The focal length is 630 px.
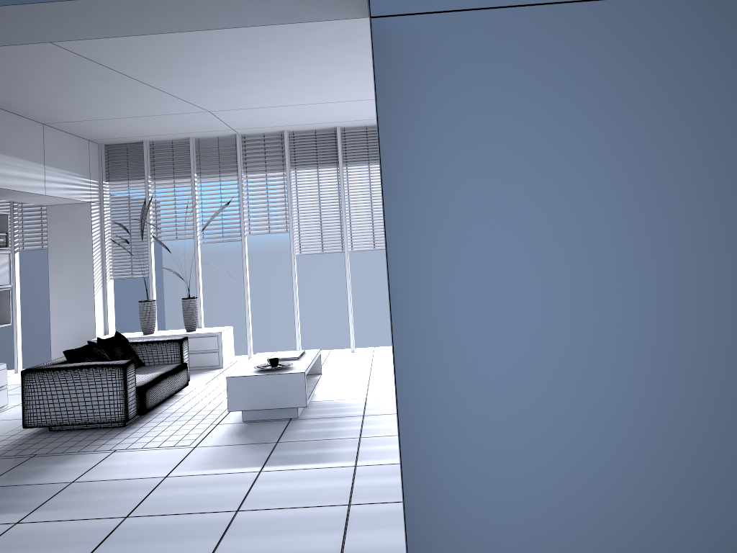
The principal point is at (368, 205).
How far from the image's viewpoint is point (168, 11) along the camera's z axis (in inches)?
87.4

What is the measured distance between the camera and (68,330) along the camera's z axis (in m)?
8.32

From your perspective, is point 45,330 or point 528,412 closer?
point 528,412

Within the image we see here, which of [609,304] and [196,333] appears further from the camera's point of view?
[196,333]

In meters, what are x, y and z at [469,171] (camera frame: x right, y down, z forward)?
(0.37, -0.13, 2.35)

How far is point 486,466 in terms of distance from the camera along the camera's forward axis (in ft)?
7.47

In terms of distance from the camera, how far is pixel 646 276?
2.30m

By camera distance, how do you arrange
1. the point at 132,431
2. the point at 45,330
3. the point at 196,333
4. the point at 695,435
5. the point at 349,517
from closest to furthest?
the point at 695,435
the point at 349,517
the point at 132,431
the point at 196,333
the point at 45,330

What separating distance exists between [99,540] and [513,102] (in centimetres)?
288

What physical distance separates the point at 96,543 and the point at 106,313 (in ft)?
19.3

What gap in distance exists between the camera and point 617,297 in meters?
2.30

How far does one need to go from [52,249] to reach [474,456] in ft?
25.1

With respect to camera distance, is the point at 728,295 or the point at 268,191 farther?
the point at 268,191

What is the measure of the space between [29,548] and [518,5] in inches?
133

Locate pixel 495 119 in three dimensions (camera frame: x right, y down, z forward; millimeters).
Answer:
(473, -323, 2362)

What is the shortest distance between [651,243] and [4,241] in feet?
22.6

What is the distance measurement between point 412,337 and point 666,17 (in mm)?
1518

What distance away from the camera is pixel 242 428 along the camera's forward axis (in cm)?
506

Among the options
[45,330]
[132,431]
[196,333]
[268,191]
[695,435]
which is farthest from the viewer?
[45,330]

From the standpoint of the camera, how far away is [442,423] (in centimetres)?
229

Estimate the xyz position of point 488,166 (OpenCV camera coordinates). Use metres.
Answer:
(0.44, -0.15, 2.35)

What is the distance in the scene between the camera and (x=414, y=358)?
2.31m

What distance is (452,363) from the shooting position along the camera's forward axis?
2306mm
